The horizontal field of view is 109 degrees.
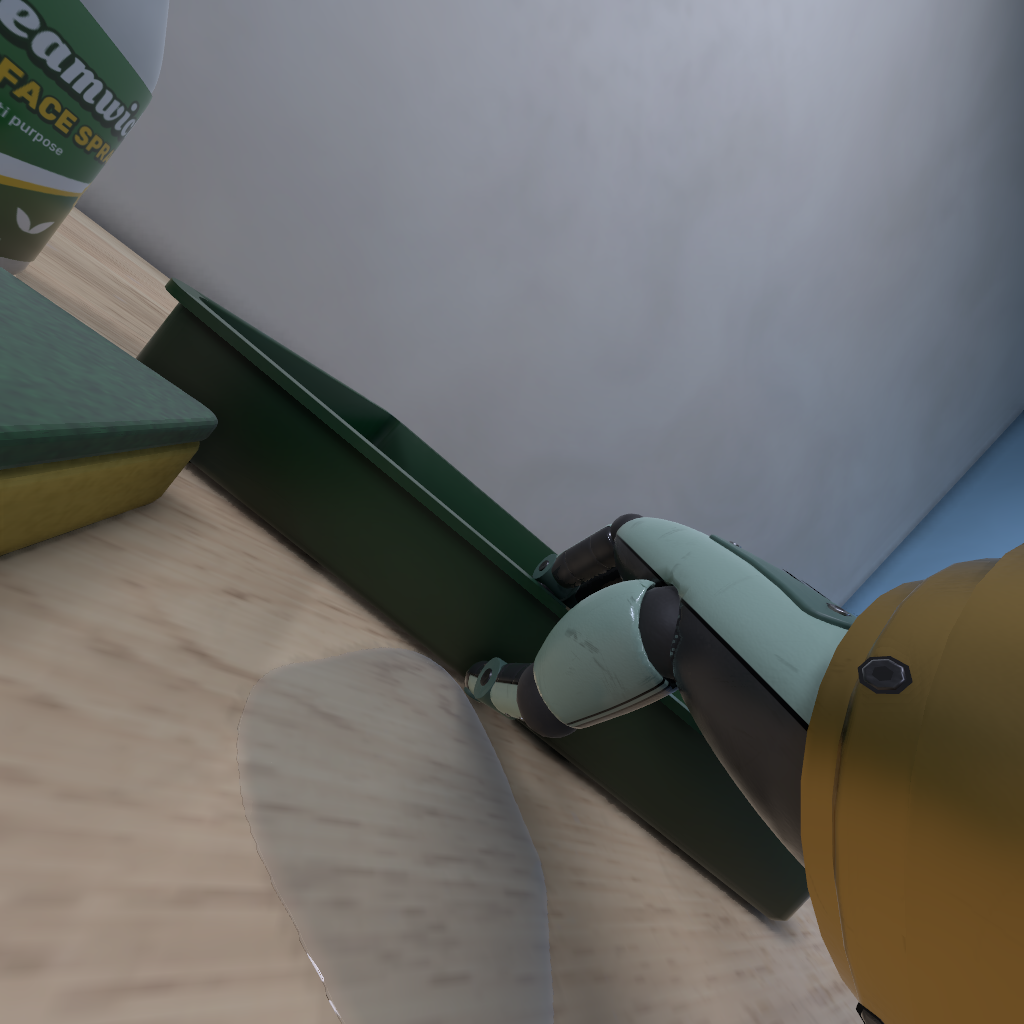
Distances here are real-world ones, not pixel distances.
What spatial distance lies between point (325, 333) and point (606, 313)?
448 millimetres

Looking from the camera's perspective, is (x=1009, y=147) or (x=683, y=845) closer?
(x=683, y=845)

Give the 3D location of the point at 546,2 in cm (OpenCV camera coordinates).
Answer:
(4.3, -64.2, 45.3)

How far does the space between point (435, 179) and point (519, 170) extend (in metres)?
0.12

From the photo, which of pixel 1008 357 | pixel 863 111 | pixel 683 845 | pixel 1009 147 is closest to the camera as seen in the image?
pixel 683 845

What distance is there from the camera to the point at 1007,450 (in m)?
1.23

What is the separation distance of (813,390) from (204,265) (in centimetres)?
117.3

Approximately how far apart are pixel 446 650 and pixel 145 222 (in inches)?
23.54

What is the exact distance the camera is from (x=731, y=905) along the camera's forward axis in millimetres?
150

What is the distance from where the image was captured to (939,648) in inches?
1.33

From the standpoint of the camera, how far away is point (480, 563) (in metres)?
0.14

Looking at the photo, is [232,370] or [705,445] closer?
[232,370]

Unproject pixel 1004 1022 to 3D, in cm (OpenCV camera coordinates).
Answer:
(3.0, 3.1, 2.2)

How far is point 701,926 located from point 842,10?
1.15 m

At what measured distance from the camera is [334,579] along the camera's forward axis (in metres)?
0.14

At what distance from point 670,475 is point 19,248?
0.86 meters

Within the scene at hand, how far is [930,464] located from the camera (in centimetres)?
117.0

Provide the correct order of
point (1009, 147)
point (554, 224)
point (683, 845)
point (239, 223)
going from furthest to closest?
point (1009, 147), point (554, 224), point (239, 223), point (683, 845)

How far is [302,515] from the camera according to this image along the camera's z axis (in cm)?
13.4

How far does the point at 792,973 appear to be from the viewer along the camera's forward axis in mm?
140

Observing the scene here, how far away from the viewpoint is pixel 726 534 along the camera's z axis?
93.8cm

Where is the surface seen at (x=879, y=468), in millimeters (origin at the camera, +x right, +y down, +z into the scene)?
(1099, -130, 1076)

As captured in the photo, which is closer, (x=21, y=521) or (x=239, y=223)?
(x=21, y=521)
